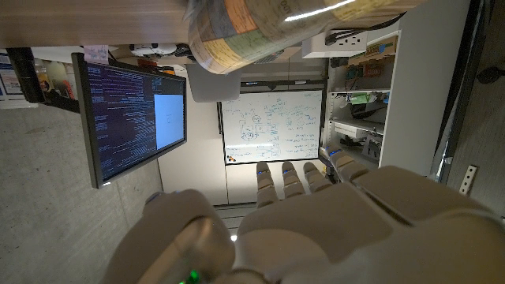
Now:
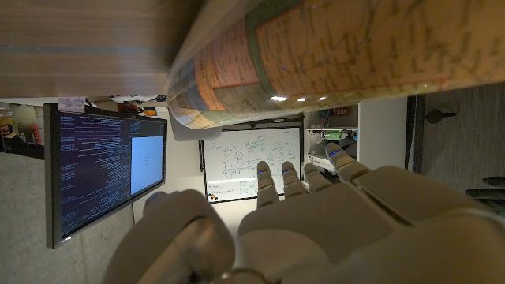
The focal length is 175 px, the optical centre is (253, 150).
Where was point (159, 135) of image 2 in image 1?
[179, 93]
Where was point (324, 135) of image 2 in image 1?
[350, 98]
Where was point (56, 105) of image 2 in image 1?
[82, 55]
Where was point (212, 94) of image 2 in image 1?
[242, 6]
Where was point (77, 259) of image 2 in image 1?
[117, 204]
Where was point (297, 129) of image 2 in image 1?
[320, 92]
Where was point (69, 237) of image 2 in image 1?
[108, 182]
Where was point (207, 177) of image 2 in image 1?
[225, 140]
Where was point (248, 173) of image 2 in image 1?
[266, 138]
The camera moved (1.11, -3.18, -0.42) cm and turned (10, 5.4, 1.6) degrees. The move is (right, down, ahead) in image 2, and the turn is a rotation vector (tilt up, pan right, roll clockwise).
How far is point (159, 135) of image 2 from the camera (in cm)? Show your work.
Match in image 1: (179, 93)
Lens distortion: small
Corrected for the turn = (179, 93) rotated by (-10, -5.4, -1.6) degrees = (161, 126)
Parallax in y = 126 - 135 = -9 px, too small to triangulate
Depth ≈ 100.6 cm
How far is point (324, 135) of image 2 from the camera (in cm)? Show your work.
Match in image 1: (350, 98)
Lens distortion: small
Corrected for the turn = (350, 98) rotated by (-10, -5.4, -1.6) degrees = (326, 129)
Parallax in y = 129 - 135 = -6 px, too small to triangulate
Depth ≈ 185.5 cm
